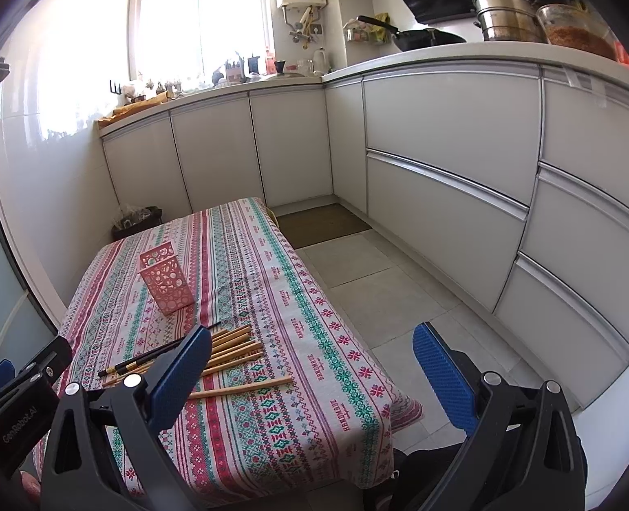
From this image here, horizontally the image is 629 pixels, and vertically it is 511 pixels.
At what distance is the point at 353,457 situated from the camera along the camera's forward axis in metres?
0.208

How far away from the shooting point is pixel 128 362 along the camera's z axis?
27.8 cm

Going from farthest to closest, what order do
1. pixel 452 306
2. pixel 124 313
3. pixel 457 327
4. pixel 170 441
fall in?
pixel 452 306, pixel 457 327, pixel 124 313, pixel 170 441

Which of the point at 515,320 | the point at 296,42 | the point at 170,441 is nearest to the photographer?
the point at 170,441

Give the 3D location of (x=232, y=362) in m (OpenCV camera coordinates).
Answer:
(-0.103, 0.136, 0.287)

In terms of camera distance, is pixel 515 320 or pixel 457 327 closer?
pixel 515 320

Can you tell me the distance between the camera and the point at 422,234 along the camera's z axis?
2.634 feet

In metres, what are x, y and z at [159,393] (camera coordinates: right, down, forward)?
(-0.050, 0.044, 0.061)

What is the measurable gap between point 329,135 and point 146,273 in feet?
3.906

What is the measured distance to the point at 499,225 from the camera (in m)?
0.490

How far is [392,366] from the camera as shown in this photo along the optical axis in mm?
590

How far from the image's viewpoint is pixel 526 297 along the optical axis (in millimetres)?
440

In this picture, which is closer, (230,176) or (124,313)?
(124,313)

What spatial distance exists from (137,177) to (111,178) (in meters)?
0.154

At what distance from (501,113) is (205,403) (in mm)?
742

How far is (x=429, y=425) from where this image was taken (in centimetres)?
43.6

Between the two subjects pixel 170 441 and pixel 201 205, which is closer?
pixel 170 441

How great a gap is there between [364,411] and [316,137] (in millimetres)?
1285

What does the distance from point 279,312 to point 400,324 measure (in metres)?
0.479

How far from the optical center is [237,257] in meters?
0.514

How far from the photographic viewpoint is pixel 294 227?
1.296 m

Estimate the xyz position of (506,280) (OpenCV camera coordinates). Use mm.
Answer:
(489, 63, 502)

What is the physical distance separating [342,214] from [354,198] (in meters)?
0.168
